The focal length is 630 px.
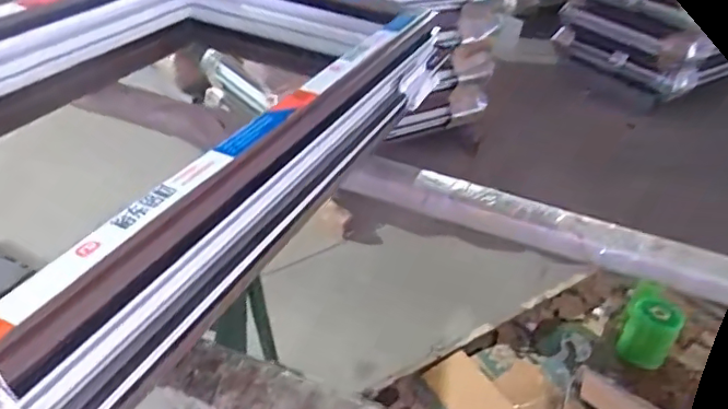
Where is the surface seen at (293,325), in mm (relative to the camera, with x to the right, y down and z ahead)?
(-208, 356, 1861)

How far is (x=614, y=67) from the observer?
2532 millimetres

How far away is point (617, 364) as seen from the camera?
0.89 meters

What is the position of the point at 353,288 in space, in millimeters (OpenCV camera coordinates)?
(-31, 252, 1902)

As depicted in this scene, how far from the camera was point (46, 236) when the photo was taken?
43.27 inches

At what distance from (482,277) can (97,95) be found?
1276mm

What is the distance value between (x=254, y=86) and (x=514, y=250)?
0.97 m

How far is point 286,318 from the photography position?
1857mm

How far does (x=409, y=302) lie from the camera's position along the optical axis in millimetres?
1906

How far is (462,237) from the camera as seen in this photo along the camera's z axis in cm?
201.4

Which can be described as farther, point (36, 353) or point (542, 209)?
point (542, 209)

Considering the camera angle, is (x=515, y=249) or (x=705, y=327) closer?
(x=705, y=327)

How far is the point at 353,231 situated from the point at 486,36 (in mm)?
742

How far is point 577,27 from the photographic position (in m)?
2.73

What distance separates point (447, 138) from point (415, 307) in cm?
72.8

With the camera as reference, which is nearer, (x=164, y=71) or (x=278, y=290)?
(x=278, y=290)

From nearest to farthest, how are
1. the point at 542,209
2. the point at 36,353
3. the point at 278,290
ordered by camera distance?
the point at 36,353
the point at 542,209
the point at 278,290

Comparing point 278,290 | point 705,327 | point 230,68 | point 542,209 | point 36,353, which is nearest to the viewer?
point 36,353

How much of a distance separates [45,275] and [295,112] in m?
0.28

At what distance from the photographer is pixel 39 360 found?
1.288ft

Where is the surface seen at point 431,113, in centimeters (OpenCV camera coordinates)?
(22.4, -30.4, 210.6)

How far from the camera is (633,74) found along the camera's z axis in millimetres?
2435

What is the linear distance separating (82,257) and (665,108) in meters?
2.57
